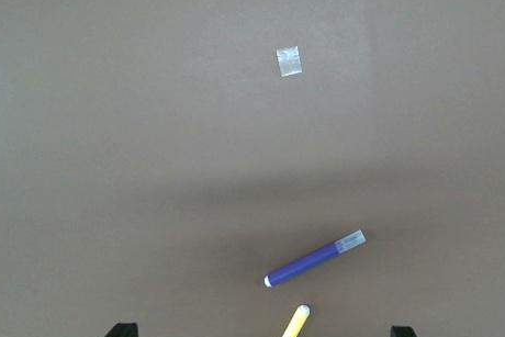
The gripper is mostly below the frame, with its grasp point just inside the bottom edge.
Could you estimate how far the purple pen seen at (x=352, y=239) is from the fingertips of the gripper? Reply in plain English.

0.360 meters from the fingertips.

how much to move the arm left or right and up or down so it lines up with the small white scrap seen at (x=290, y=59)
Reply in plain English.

You'd go 0.008 meters to the right and 0.163 meters up.

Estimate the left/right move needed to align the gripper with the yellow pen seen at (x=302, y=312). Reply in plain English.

Looks like 0.022 meters to the right.

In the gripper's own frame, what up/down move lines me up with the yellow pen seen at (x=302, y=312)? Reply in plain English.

For the arm to point straight at the yellow pen seen at (x=302, y=312), its up/down shift in the gripper's frame is 0.139 meters down.

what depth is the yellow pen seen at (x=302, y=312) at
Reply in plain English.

Somewhere near 0.522 meters.

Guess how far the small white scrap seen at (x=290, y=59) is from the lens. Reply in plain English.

Somewhere near 0.481 meters.

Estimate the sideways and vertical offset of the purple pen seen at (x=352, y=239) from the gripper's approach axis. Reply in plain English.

The alignment correction needed for the purple pen seen at (x=352, y=239) in gripper coordinates is 0.083 meters to the right and 0.048 meters down.

